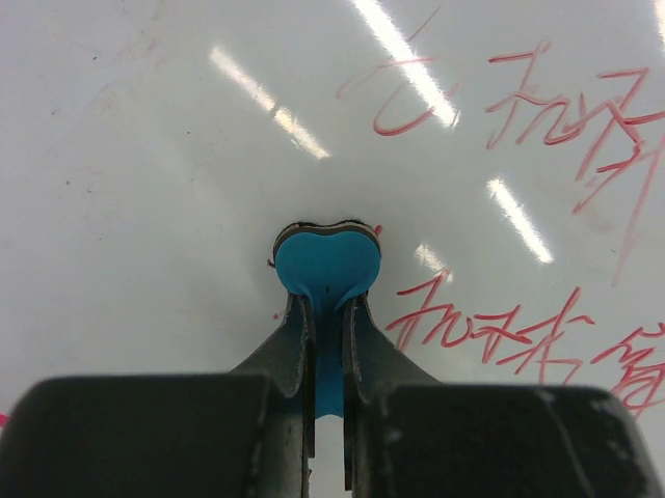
Q1. Of the two, the blue eraser and the spot at (549, 369), which is closest to the camera?
A1. blue eraser

Q2. How far is the spot at (415, 416) from me, looking through this camera (centimetres)? Just the number.
A2. 3.3

